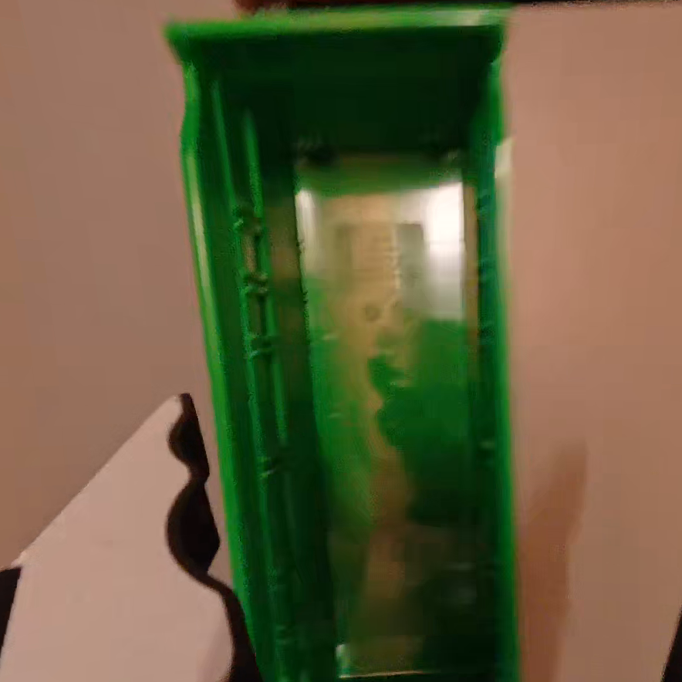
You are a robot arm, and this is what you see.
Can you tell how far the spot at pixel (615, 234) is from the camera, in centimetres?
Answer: 29.5 cm
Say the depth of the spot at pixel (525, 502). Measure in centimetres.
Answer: 30.1 cm
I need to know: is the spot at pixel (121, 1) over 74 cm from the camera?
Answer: No
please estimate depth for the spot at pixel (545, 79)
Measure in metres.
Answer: 0.302 m
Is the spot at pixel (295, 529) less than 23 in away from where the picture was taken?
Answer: Yes
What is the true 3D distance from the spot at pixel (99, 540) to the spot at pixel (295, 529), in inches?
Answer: 7.4 in
